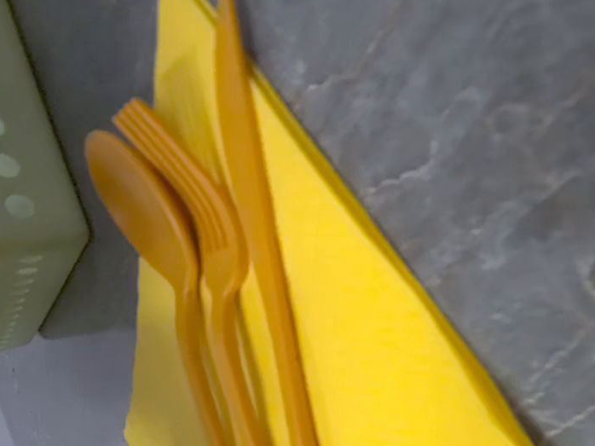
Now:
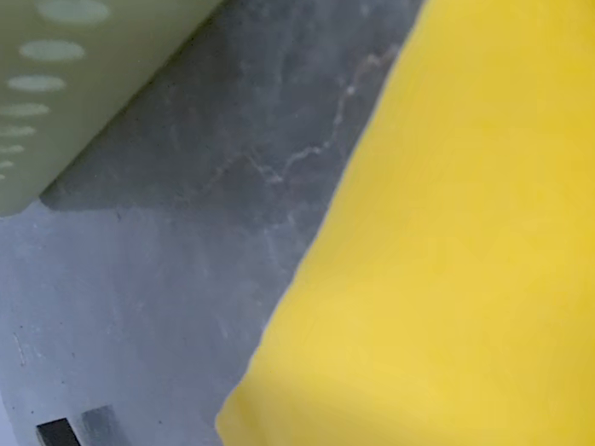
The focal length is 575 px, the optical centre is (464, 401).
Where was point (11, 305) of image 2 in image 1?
[29, 409]
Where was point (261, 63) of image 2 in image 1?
[102, 263]
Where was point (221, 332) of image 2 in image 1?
[113, 376]
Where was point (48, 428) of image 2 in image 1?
out of view
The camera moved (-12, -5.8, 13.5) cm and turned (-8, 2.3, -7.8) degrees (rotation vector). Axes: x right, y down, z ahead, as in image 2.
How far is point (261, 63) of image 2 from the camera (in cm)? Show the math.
Match in image 1: (102, 263)
Lens distortion: small, but non-square pixels can throw off triangulation
Depth ≈ 9.2 cm
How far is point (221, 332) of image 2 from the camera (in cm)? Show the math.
Match in image 1: (113, 376)
Lens distortion: small
Without the rotation = (113, 376) rotated by (8, -2.3, 7.8) degrees = (85, 241)
Disparity in x = 85 - 221 = -136 px
Pixels from centre = 85 - 464 = -379 px
Depth = (focal length · move right - pixels from centre · move ahead) / disparity = (575 · (-12) - (-379) · 13.5) / (-136) = (-6900 - (-5116.5)) / (-136) = -1783.5 / (-136) = 13.1 cm
